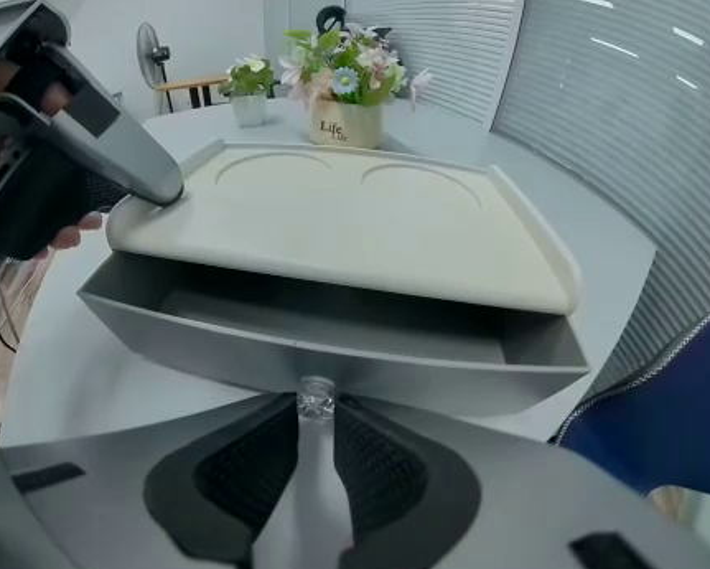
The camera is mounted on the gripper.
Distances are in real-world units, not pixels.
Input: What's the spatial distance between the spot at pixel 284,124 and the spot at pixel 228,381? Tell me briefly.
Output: approx 0.539m
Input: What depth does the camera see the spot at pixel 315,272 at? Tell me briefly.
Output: Roughly 0.100m from the viewpoint.
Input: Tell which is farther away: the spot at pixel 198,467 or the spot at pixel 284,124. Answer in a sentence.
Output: The spot at pixel 284,124 is the farther one.
